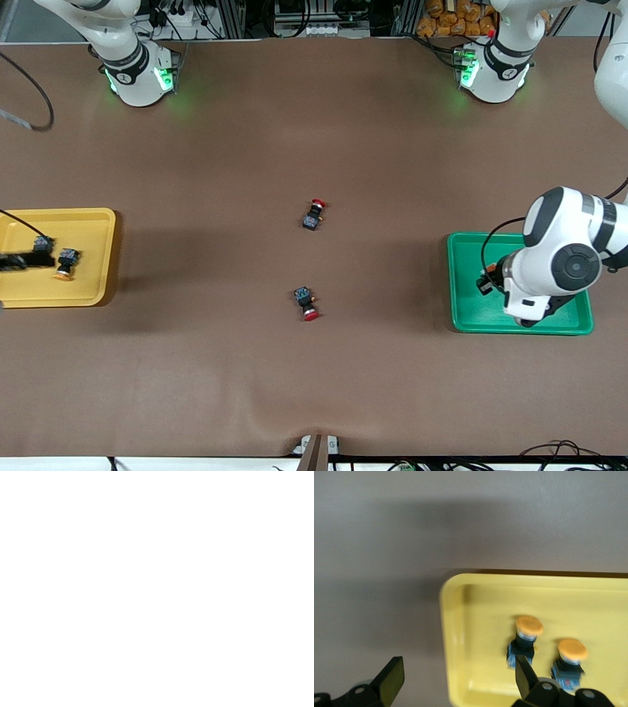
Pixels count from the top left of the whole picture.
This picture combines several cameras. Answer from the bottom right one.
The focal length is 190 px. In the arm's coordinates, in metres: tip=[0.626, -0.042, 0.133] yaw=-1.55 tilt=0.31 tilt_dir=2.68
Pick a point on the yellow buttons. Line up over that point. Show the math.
Yellow buttons: pixel (526, 638)
Spot straight below the gripper: (476, 595)
Gap right in the picture ≈ 0.074 m
Gap up in the picture ≈ -0.051 m
Picture right, in the arm's axes = (cos(yaw), sin(yaw)) = (cos(-1.55), sin(-1.55)) = (0.021, -1.000)
Picture up, in the arm's axes = (-sin(yaw), cos(yaw)) = (1.000, 0.021)
Move = gap right × picture right + gap up × picture up = 0.074 × (0.021, -1.000) + (-0.051) × (1.000, 0.021) = (-0.049, -0.075) m
Goal = tip + move = (0.626, -0.042) + (-0.049, -0.075) = (0.577, -0.117) m
Distance to move = √((-0.049)² + (-0.075)²) = 0.090 m
Lined up to begin with (within 0.02 m)? 0.090 ≥ 0.02, so no
